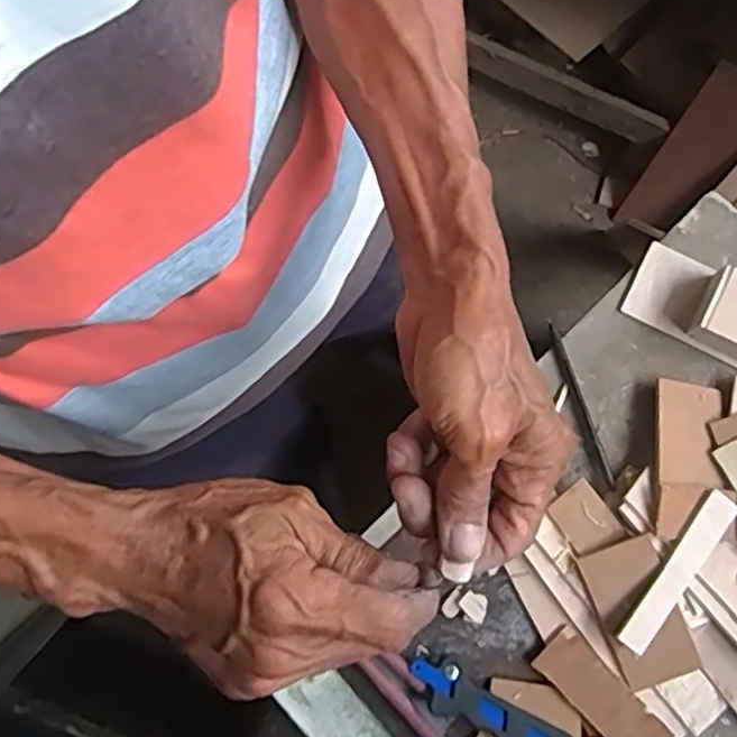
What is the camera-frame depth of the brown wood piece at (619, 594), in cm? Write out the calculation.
Edge pixels: (610, 544), (664, 681)
Physical span across the view ≈ 11.7 cm
Span in pixels = sqrt((664 - 610)^2 + (681 - 544)^2) = 147 px
Focal length ≈ 750 px
Depth = focal length * physical span / span in pixels = 750 * 11.7 / 147 = 59.7 cm
